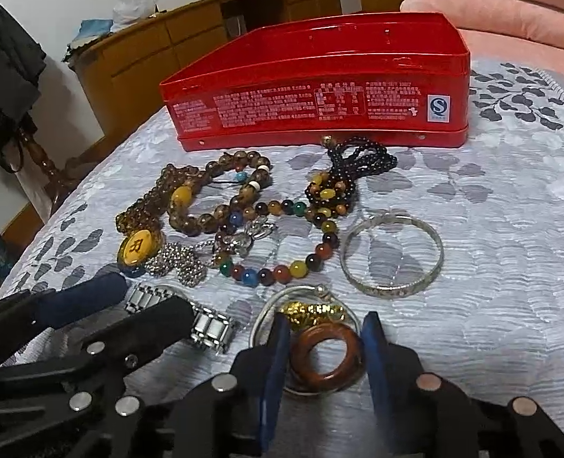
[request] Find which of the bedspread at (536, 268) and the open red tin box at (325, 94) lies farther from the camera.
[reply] The open red tin box
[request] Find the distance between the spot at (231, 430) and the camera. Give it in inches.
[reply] 2.5in
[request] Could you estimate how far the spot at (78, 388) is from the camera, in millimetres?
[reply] 70mm
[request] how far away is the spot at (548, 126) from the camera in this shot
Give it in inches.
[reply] 7.7in
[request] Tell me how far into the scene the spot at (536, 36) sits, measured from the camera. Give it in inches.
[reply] 21.7in
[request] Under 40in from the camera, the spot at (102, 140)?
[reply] No
